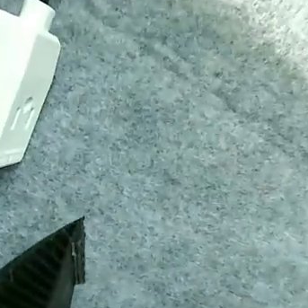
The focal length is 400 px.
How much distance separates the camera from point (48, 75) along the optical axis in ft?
0.455

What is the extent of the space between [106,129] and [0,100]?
0.043 m

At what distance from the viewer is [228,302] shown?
6.61 inches

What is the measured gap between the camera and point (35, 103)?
13.7 cm

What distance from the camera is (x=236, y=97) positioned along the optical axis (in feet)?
0.503

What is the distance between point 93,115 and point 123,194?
3.3 centimetres

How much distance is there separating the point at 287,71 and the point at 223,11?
0.102 ft

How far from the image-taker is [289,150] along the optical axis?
0.519 feet

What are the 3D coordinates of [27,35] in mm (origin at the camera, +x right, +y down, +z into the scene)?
(-38, -35, 120)

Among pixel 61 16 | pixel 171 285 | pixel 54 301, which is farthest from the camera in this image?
pixel 171 285

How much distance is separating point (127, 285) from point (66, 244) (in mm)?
57

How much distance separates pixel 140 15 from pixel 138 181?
0.197 feet

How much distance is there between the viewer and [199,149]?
15.6 centimetres

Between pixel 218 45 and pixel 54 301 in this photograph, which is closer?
pixel 54 301

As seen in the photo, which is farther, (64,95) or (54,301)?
(64,95)

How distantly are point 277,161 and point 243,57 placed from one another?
1.58 inches

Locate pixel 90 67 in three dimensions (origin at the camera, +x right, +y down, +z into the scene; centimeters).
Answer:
(-2.3, -3.1, 14.8)

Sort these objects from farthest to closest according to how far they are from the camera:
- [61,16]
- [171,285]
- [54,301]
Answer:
[171,285] > [61,16] > [54,301]

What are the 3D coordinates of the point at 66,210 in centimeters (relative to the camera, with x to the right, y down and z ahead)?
(-3.5, 2.2, 15.7)

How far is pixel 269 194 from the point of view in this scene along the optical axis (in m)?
0.161

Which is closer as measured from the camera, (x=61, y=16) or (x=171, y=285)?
(x=61, y=16)

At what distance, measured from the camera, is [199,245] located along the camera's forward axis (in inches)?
6.41

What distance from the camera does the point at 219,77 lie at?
152 mm
